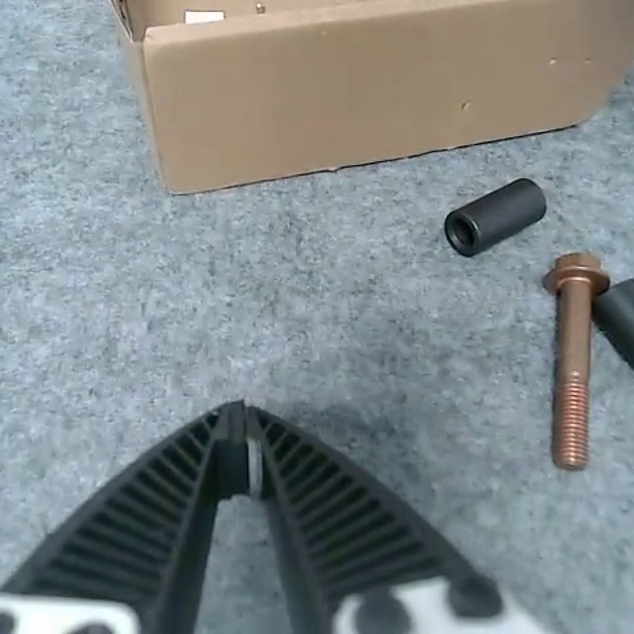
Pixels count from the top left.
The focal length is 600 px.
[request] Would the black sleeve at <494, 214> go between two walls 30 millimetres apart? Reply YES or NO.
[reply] YES
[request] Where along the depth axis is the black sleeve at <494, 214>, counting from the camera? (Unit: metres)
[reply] 0.201 metres, roughly.
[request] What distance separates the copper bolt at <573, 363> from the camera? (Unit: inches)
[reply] The depth is 7.2 inches.
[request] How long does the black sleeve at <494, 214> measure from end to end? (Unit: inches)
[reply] It measures roughly 1.4 inches.
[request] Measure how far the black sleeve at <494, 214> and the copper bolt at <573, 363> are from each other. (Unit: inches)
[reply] About 2.1 inches.
